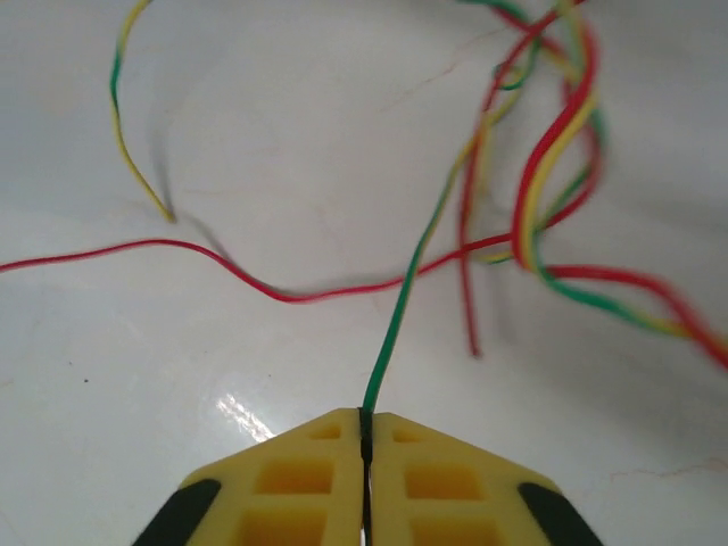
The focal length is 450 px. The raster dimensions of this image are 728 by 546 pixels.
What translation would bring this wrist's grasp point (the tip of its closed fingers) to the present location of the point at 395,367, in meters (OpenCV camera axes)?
(0.011, 0.003, 0.077)

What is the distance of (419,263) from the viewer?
6.78 inches

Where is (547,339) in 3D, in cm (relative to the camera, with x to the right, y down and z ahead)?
(6.4, 2.3, 15.4)

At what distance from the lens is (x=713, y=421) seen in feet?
0.444

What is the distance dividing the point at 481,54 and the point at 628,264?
3.80 inches

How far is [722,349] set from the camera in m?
0.136

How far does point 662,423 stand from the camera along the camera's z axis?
140 millimetres

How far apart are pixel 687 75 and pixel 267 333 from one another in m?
0.181

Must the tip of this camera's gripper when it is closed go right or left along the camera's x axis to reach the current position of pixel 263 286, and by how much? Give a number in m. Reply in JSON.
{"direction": "left", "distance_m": 0.044}

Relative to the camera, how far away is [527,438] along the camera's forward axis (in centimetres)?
15.2

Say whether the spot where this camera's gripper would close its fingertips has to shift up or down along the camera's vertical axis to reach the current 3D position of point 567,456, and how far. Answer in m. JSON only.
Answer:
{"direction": "down", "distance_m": 0.027}

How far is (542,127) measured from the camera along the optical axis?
163 mm

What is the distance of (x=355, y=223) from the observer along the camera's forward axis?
0.183m

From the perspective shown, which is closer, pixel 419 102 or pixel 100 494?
pixel 419 102

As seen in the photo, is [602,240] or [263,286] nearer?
[602,240]

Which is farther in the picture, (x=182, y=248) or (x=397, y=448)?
(x=182, y=248)

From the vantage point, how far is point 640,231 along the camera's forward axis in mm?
148

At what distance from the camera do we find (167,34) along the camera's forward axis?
0.762 ft

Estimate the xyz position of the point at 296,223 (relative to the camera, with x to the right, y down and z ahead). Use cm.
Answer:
(-2.8, -2.1, 19.3)

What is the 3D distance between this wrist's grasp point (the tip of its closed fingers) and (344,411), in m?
0.010

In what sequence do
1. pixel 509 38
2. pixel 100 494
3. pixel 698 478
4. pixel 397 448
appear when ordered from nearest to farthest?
pixel 397 448 → pixel 698 478 → pixel 509 38 → pixel 100 494

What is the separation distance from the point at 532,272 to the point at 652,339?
0.042m

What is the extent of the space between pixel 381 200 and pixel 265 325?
0.237 ft

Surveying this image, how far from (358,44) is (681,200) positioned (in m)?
0.139

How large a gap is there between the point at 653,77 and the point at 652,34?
0.016m

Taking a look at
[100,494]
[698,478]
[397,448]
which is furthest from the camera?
[100,494]

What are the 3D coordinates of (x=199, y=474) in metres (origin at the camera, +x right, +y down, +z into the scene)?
(-0.024, 0.030, 0.066)
